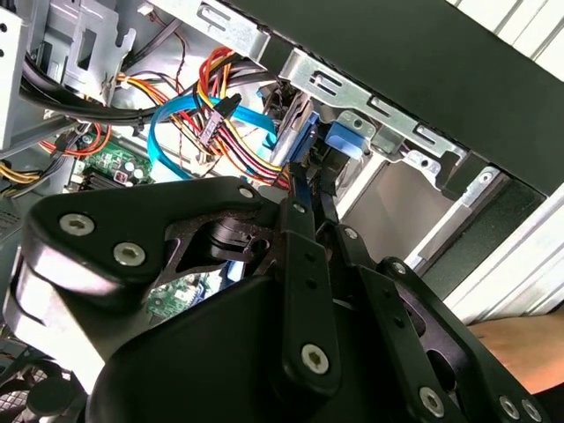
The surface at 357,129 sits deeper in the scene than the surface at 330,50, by 2.7 cm.
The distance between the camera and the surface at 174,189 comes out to 9.6 cm.
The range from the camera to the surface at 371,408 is 6.8 cm.
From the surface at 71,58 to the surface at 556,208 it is 43.8 cm.
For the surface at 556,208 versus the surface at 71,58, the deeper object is the surface at 556,208.
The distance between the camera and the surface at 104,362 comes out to 6.3 cm.
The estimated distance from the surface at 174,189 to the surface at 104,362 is 4.7 cm.
